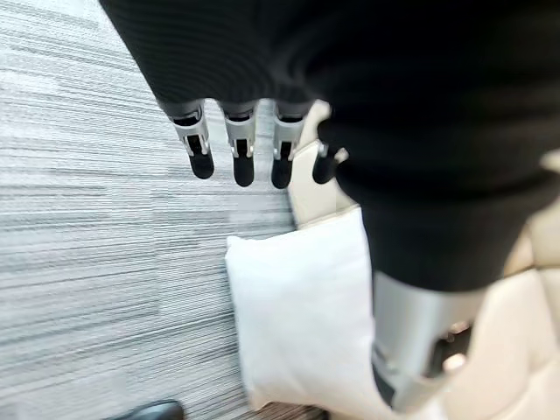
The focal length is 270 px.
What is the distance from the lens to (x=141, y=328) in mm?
575

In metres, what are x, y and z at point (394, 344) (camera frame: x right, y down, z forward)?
(0.030, 0.033, 0.075)

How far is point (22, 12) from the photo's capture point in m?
0.560

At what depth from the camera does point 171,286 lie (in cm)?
62.4

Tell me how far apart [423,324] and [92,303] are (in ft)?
2.081

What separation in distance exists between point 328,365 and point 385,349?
491 millimetres

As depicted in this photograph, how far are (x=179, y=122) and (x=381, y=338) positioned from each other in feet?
0.371

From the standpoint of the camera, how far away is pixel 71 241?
0.539 metres

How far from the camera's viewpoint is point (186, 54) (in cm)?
6.5

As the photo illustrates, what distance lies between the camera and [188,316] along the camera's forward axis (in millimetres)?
630

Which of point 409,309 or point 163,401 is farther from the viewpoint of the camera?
point 163,401

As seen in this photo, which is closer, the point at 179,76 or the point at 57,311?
the point at 179,76

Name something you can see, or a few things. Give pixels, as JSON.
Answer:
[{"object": "white cushion", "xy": [298, 306]}]

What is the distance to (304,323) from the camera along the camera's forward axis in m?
0.540

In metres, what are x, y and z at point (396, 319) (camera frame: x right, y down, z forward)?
(0.029, 0.025, 0.072)

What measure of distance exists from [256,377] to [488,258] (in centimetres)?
70.0

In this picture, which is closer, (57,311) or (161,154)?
(57,311)

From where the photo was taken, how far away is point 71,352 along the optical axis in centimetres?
50.2
